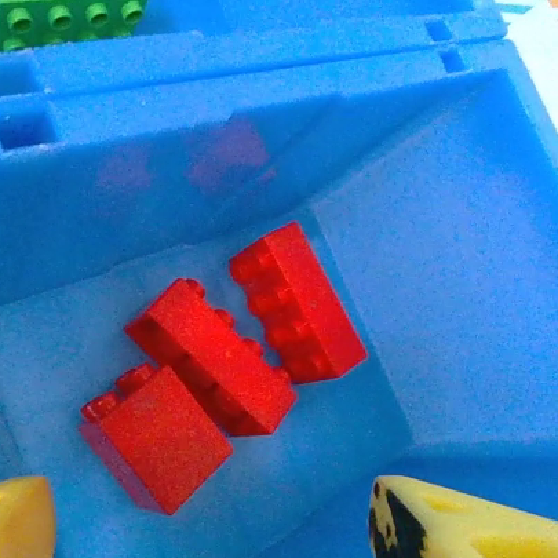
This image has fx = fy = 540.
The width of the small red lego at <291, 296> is 3.3 centimetres.
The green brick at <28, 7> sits 19.9 centimetres from the camera.
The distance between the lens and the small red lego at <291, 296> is 21.5 centimetres.
